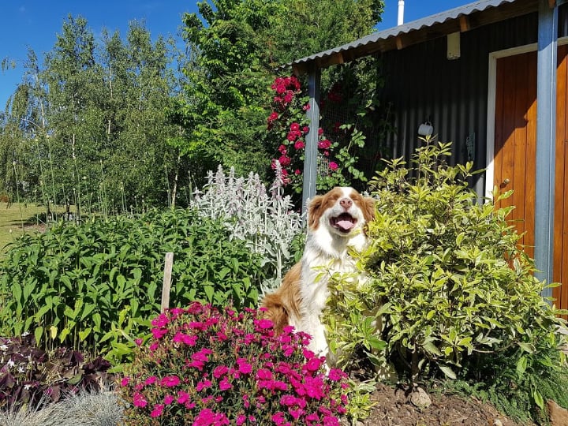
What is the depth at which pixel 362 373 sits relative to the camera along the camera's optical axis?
276 cm

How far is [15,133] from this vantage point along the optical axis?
1327 centimetres

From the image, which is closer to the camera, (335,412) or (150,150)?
(335,412)

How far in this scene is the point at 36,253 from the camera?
9.74 ft

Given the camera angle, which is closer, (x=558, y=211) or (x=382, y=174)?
(x=382, y=174)

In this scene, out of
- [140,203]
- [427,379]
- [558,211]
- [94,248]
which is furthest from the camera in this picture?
[140,203]

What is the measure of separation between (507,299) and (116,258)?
263 centimetres

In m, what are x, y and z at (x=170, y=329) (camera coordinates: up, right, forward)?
(-0.59, -0.57, 2.09)

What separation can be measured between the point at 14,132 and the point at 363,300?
47.7 ft

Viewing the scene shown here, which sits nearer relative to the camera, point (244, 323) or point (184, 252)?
point (244, 323)

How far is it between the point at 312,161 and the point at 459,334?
3256 millimetres

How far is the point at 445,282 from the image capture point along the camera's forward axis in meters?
2.33

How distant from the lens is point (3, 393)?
8.00ft

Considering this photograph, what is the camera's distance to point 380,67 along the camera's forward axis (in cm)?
591

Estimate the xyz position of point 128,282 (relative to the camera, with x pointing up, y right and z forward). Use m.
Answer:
(-0.49, -1.09, 2.92)

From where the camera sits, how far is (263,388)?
172cm

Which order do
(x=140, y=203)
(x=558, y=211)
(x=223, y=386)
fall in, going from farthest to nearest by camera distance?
(x=140, y=203) → (x=558, y=211) → (x=223, y=386)

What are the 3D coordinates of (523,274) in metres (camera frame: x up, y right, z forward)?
(-0.37, 1.44, 2.49)

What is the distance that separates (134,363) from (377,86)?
497 cm

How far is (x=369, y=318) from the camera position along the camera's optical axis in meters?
2.36

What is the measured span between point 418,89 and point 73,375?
16.6 ft

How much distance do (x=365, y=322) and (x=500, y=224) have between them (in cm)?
110

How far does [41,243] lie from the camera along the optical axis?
3.16m
